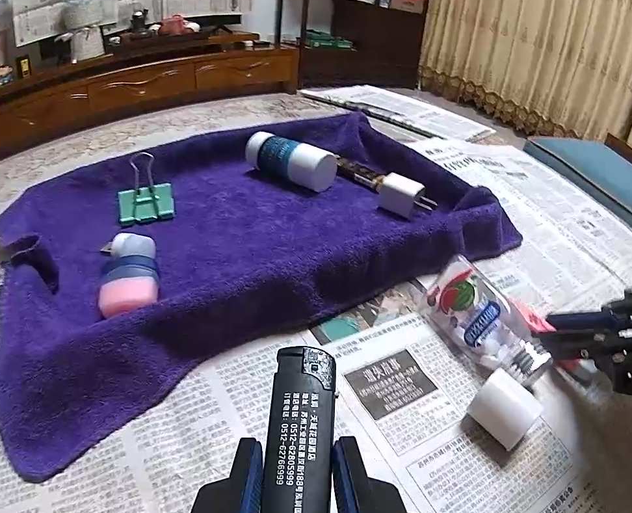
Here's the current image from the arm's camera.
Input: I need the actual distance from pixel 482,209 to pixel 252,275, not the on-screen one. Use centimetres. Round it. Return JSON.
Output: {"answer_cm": 18}
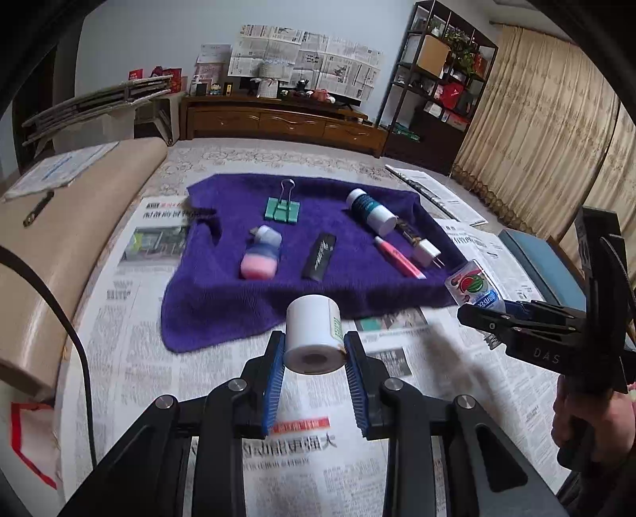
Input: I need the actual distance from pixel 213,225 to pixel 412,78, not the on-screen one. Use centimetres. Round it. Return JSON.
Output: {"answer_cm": 261}
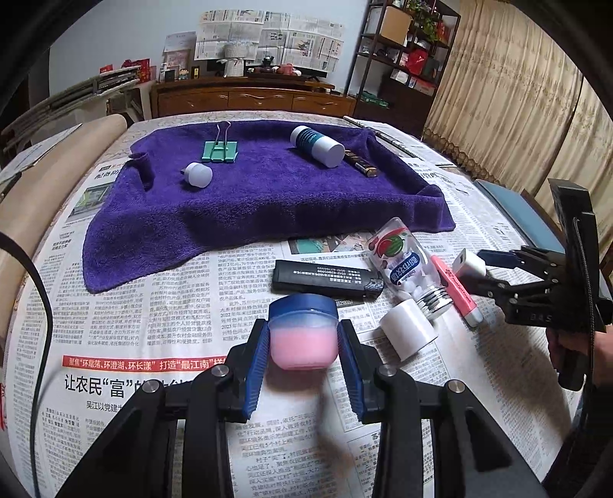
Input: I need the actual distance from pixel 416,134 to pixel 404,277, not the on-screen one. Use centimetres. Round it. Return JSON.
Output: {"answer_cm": 300}
